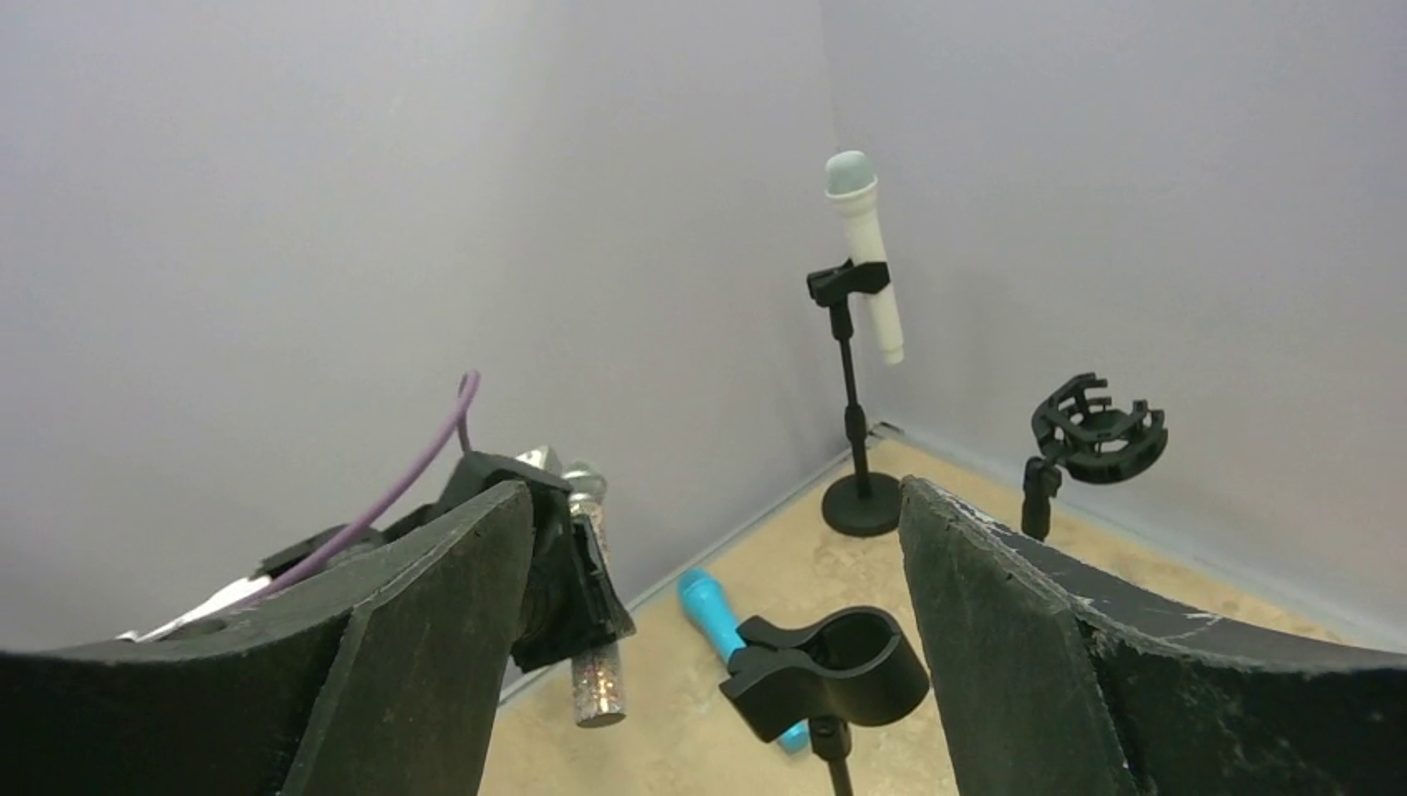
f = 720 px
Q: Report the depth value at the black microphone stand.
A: Approximately 34.9 in.
